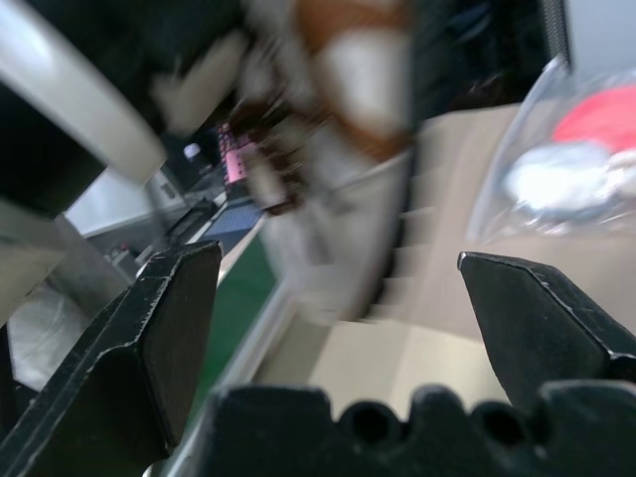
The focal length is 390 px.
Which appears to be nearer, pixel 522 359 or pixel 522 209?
pixel 522 359

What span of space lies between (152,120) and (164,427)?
0.217 feet

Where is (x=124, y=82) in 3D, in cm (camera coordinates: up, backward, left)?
(3.3, -8.4, 4.1)

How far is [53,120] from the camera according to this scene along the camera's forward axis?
0.083m

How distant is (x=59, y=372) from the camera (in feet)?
0.182

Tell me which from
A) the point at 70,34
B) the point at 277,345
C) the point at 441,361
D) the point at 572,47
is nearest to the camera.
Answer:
the point at 70,34

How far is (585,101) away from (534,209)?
150 mm

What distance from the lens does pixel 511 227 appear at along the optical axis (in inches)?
13.86

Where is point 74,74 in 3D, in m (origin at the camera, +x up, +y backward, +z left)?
(0.032, -0.077, 0.048)

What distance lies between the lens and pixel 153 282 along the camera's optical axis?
0.069 meters

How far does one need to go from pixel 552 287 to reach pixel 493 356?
1.07 inches

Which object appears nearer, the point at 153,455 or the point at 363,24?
the point at 153,455

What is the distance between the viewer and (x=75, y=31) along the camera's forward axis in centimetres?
7.9

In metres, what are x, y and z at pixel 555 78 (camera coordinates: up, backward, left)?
(0.181, -0.448, -0.276)

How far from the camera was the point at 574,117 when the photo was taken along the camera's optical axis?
0.378m

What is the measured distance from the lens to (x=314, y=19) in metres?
0.095

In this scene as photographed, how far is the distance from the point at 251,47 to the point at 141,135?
3.8 centimetres

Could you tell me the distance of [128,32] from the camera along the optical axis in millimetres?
84

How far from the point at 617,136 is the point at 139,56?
0.387 m

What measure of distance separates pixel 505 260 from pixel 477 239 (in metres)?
0.302

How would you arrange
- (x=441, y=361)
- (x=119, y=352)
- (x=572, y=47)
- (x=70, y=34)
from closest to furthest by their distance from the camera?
(x=119, y=352)
(x=70, y=34)
(x=441, y=361)
(x=572, y=47)

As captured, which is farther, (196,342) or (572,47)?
(572,47)

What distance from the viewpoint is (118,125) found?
0.085m
